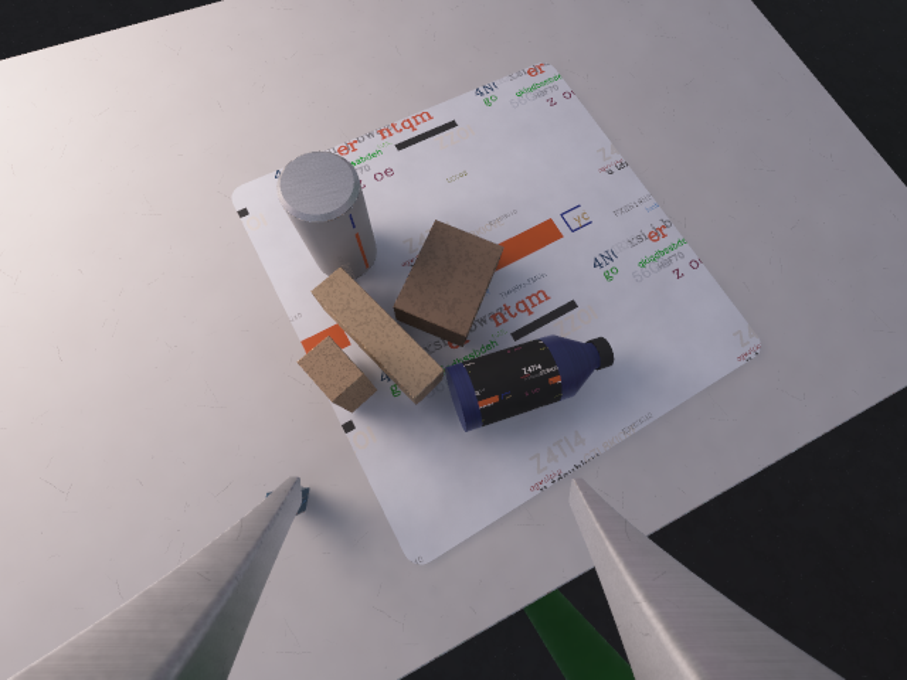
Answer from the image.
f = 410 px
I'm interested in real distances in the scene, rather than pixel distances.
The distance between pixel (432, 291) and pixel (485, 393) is 11.2 cm.
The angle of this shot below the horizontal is 74 degrees.
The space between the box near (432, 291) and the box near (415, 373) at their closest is 1.0 cm.
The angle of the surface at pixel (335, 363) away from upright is 90 degrees.
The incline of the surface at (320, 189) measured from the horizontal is 0 degrees.
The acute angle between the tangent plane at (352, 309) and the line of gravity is 90 degrees.
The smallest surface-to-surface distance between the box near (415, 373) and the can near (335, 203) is 0.7 cm.
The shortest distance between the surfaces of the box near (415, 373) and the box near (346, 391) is 1.6 cm.
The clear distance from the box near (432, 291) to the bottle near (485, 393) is 2.0 cm.
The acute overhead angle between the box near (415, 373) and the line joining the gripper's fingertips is 45 degrees.
